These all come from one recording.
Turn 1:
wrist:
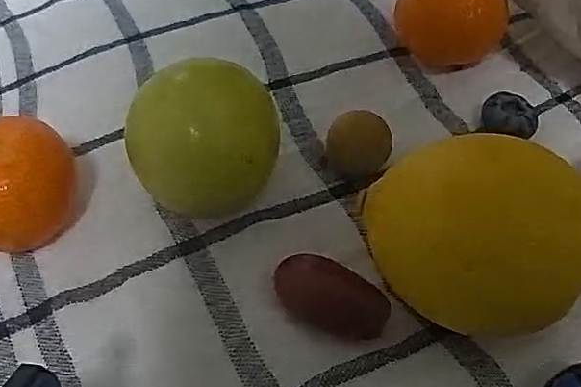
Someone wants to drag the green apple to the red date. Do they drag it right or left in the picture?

Right

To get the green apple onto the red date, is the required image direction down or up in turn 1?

Down

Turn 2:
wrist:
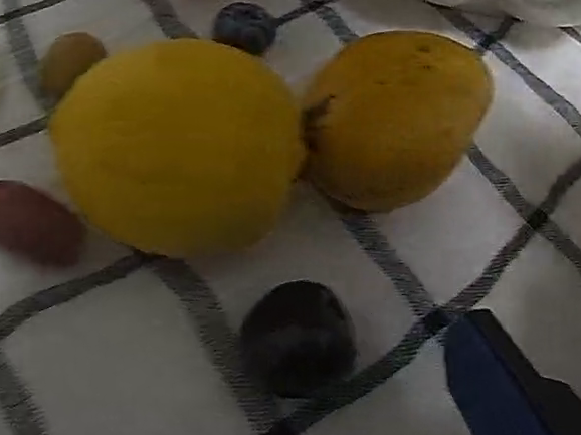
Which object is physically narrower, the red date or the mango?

The red date

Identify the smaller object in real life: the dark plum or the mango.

The dark plum

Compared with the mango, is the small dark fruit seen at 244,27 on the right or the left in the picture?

Left

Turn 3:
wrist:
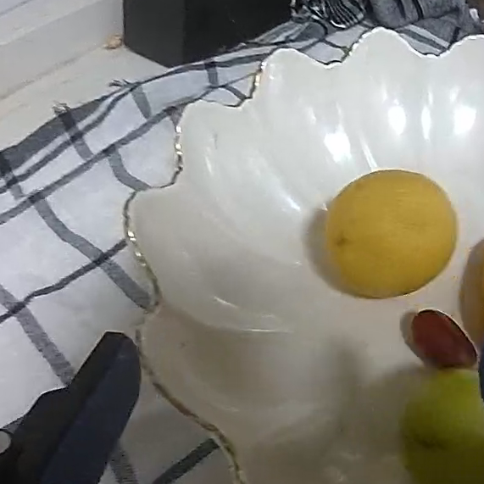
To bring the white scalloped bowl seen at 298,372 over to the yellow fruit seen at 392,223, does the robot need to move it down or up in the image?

Up

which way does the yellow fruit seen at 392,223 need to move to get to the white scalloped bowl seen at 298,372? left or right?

Left

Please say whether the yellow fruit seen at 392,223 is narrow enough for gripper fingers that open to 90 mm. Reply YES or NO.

YES

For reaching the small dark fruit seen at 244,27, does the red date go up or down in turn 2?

Up

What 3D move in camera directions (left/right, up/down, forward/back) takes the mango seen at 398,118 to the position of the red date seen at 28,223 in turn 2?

96 mm to the left, 27 mm down, 0 mm back

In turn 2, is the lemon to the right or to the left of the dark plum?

Left

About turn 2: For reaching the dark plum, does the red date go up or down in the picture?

Down

